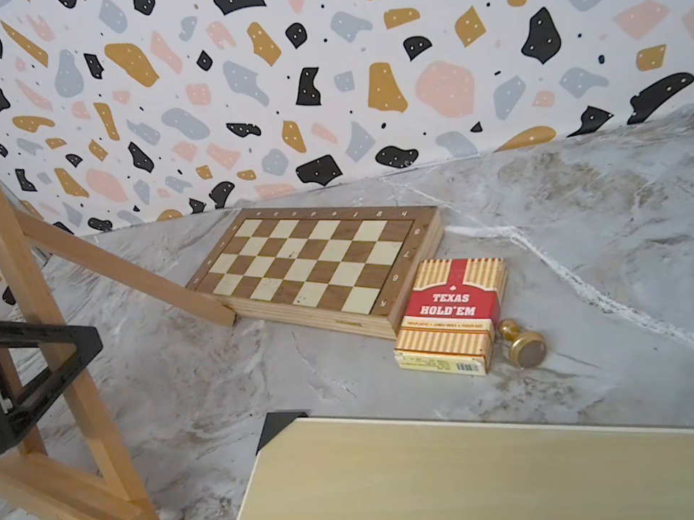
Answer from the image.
Is the brown-and-cream chequered chessboard at (311,269) in front of the small light-orange wooden A-frame easel at (103,447), as seen from the camera? Format: JSON
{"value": false}
When you look at this photo, can you tell me which of the two, the spot at (654,229) or the spot at (514,123), is positioned farther away from the camera that took it? Format: JSON
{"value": "spot at (514,123)"}
The spot at (641,224) vs the spot at (435,493): is the first one nearer the camera? Format: JSON
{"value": false}
Camera-wise, the spot at (367,270) or the spot at (550,145), which is closer? Format: JSON
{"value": "spot at (367,270)"}
Is the spot at (392,16) nearer than 740 mm to the camera or not? Format: JSON
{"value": true}
How far apart are the small light-orange wooden A-frame easel at (103,447) and the brown-and-cream chequered chessboard at (311,269) in real space, point to point? (Unit: millimeters) Format: JSON
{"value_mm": 222}
